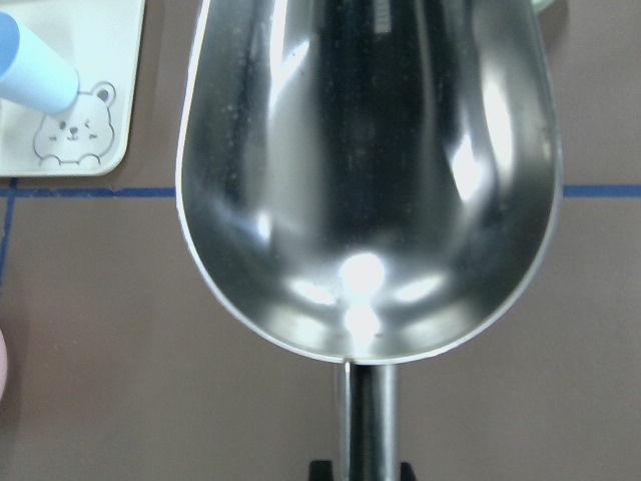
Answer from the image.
**Question:** I'm trying to tell which is farther from the camera, the point at (146, 402) or the point at (400, 169).
**Answer:** the point at (146, 402)

**Question:** How far is the point at (146, 402) to the point at (419, 94)? Answer in cm.
**Answer:** 39.8 centimetres

**Question:** What depth would a depth sensor at the camera report for the point at (262, 185)? Answer in cm.
**Answer:** 11.9 centimetres

